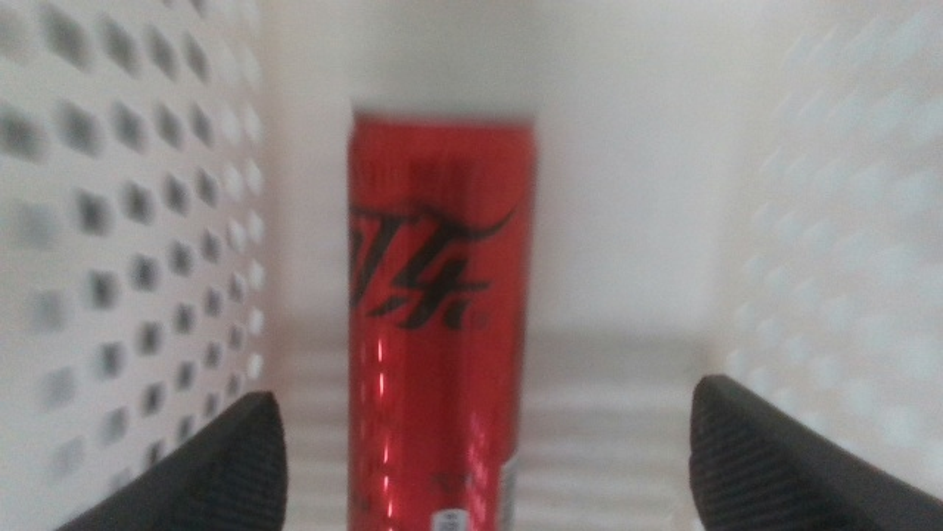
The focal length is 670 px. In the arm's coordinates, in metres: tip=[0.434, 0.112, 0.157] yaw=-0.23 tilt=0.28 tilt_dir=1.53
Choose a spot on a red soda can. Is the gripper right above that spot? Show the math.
Red soda can: pixel (439, 317)
Where the gripper would land: (505, 350)
Gap right in the picture ≈ -0.016 m
Gap up in the picture ≈ 0.012 m
Picture right, in the arm's axes = (cos(yaw), sin(yaw)) = (cos(-0.23), sin(-0.23)) = (0.974, -0.228)
Picture up, in the arm's axes = (-sin(yaw), cos(yaw)) = (0.228, 0.974)
Move = gap right × picture right + gap up × picture up = -0.016 × (0.974, -0.228) + 0.012 × (0.228, 0.974) = (-0.013, 0.015) m
Target = tip + move = (0.434, 0.112) + (-0.013, 0.015) = (0.421, 0.127) m
Distance to move = √((-0.013)² + 0.015²) = 0.01985 m
Lined up (within 0.02 m)? 0.01985 < 0.02, so yes
